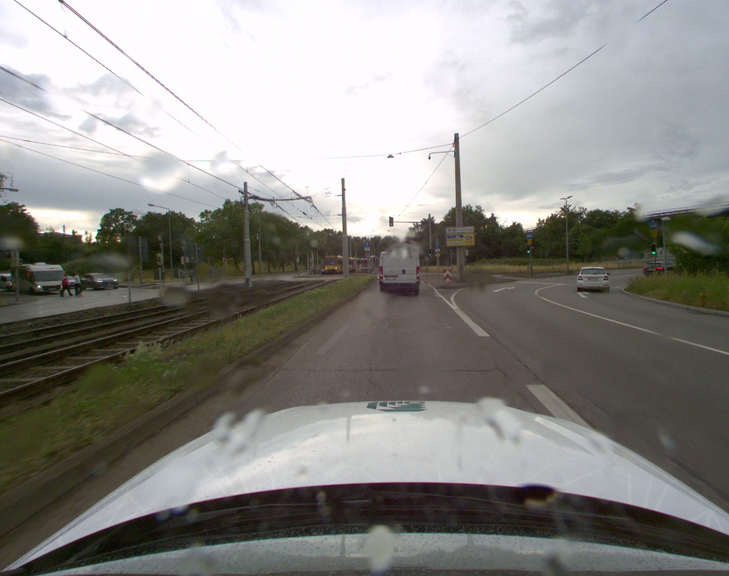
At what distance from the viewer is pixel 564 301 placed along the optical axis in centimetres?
1363

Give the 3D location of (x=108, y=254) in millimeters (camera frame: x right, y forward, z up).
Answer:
(-56322, 83447, 7651)

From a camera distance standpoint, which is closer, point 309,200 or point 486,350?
point 486,350

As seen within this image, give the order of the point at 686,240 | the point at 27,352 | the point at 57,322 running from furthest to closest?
the point at 686,240 → the point at 57,322 → the point at 27,352

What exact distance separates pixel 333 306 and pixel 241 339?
5.65 m

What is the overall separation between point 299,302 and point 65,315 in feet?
25.1

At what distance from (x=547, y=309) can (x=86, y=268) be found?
91.7m

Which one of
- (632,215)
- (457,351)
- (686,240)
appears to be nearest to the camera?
(457,351)

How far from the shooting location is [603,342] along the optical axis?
6436 mm

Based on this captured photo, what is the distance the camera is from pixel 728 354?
5.37 m

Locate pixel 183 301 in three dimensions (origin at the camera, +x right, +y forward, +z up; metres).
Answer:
(-8.77, 18.25, -0.61)

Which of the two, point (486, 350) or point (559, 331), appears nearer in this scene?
point (486, 350)

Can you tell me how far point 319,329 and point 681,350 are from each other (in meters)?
7.01

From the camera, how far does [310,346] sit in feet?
22.3

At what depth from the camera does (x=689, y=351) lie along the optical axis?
5677 millimetres

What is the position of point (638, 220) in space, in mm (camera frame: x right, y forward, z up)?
(49729, 60199, 12081)

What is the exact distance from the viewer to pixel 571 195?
119 feet

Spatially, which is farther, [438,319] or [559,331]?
[438,319]

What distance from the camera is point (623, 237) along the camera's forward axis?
196 ft

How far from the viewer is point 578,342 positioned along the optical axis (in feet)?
21.5

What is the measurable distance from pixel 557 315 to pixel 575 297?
706 centimetres

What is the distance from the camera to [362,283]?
22.8 metres

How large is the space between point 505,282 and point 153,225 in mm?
81624
